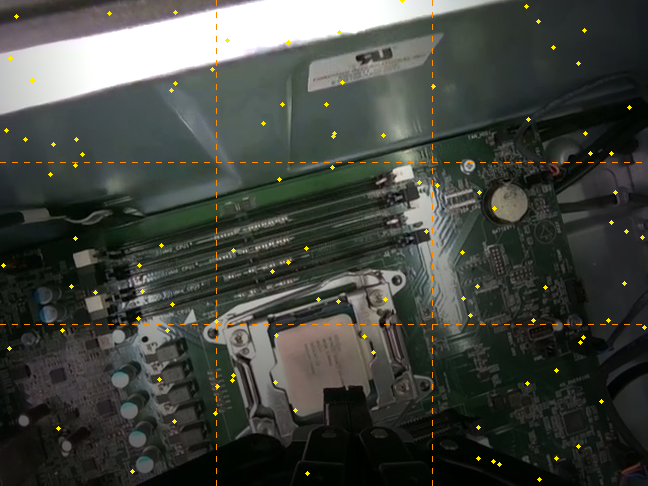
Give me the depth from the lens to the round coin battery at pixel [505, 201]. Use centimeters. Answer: 20.3
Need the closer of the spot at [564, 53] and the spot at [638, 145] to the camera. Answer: spot at [564, 53]
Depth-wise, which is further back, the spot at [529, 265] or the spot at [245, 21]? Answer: spot at [529, 265]
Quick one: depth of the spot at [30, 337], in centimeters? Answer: 18.5
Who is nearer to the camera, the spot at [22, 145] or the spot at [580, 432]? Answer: spot at [22, 145]
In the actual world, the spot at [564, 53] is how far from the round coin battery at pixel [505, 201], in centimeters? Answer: 9.0
